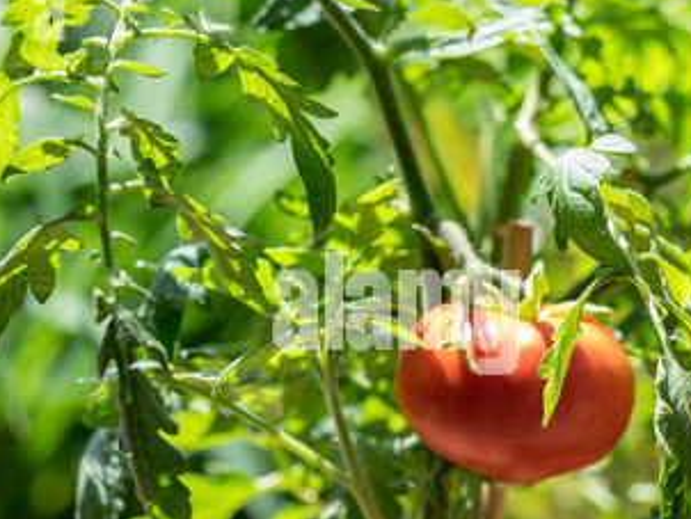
Q: Camera-to-red tomato range? (Unit: cm)
A: 56.2 centimeters, roughly.
Q: The red tomato, length end to end? (Unit: cm)
A: Somewhere around 8.3 centimeters.
Q: Could you check which is nearer to the camera, the tomato stem @ [369, 497] or the green leaf @ [685, 451]?
A: The green leaf.
